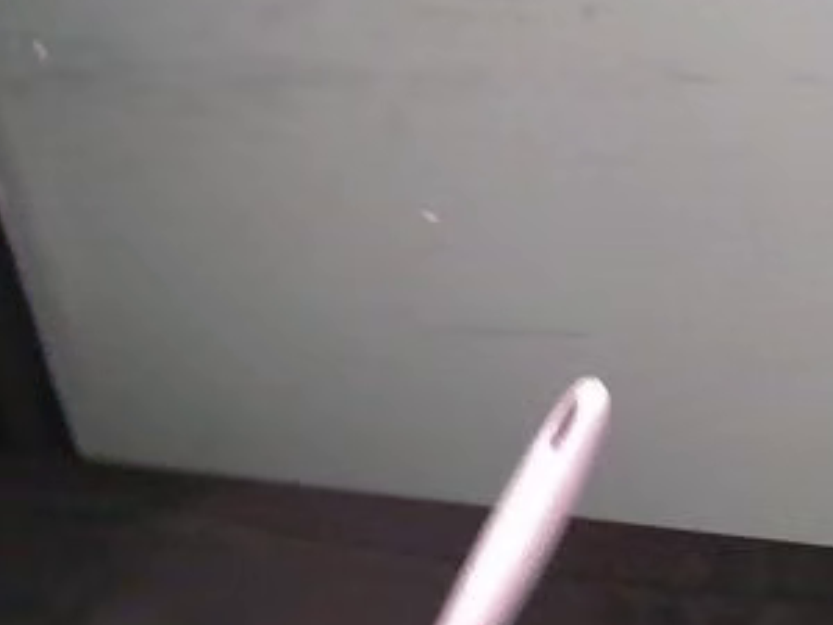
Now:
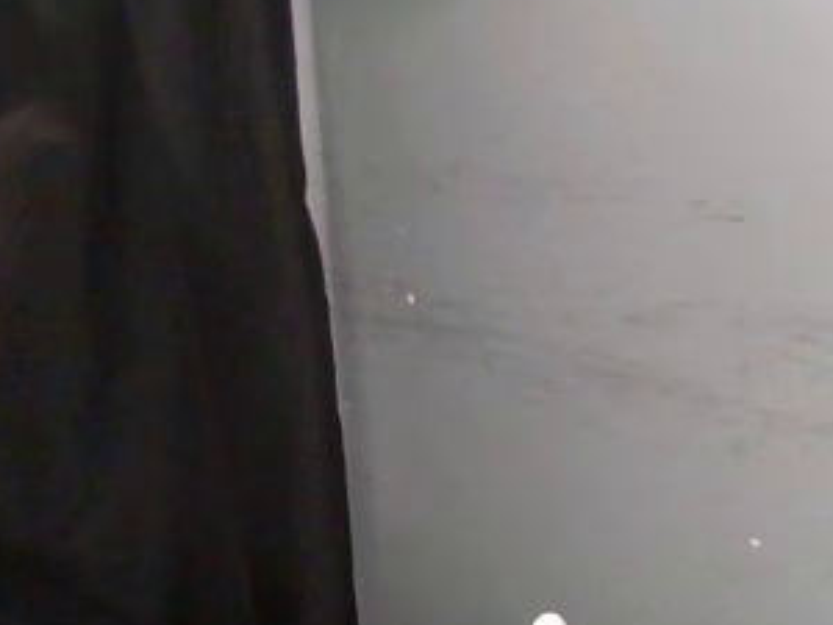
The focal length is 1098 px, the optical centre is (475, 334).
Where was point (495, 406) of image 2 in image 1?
[153, 146]
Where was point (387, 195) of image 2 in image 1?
out of view
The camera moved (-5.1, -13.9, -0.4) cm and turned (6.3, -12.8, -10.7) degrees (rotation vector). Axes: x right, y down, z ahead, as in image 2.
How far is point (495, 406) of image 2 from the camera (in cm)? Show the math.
Same point in image 1: (153, 146)
Lens distortion: small
Corrected for the turn = (153, 146) rotated by (-6.3, 12.8, 10.7) degrees = (436, 241)
Disparity in y = 241 - 406 = -165 px
Pixels from centre = 241 - 334 = -93 px
Depth = (focal length * move down - pixels from centre * move ahead) / disparity = (1098 * (-13.9) - (-93) * (-0.4)) / (-165) = (-15262.2 - 37.2) / (-165) = -15299.4 / (-165) = 92.7 cm
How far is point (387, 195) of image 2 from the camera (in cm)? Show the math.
Same point in image 1: out of view, so can't triangulate
Depth ≈ 93.7 cm
